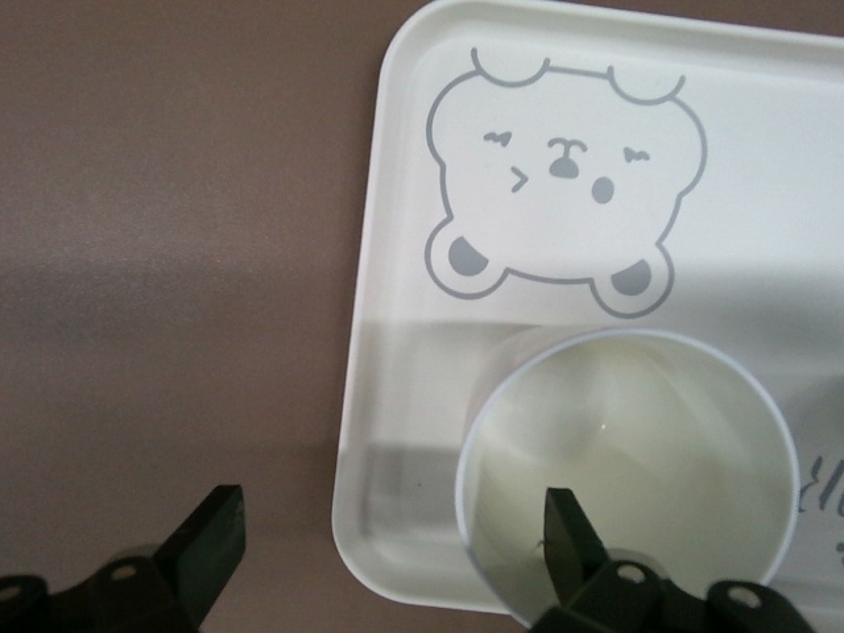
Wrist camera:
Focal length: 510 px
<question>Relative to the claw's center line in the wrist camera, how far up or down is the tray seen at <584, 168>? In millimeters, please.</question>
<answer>117 up</answer>
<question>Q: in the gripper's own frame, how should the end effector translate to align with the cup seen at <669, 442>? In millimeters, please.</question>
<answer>93 to the right; 21 up</answer>
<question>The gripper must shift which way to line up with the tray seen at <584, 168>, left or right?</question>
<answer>right</answer>
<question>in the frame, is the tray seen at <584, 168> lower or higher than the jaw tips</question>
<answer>higher</answer>
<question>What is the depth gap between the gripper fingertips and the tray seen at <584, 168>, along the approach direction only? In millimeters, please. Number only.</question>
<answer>35</answer>
